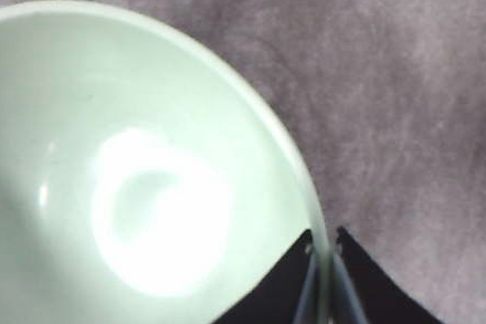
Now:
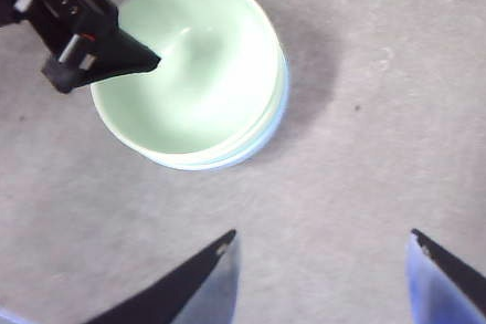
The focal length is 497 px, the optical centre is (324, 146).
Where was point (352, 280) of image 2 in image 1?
out of view
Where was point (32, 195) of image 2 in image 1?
out of view
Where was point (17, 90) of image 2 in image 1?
out of view
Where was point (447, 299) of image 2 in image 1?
on the gripper
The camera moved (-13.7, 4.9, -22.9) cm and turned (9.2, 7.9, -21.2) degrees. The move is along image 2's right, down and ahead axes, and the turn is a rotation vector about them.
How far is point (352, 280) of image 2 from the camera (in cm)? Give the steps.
Same point in image 1: out of view, so can't triangulate
Depth by eye ≈ 37.8 cm
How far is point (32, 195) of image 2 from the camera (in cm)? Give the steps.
Same point in image 1: out of view, so can't triangulate
Depth by eye ≈ 42.1 cm
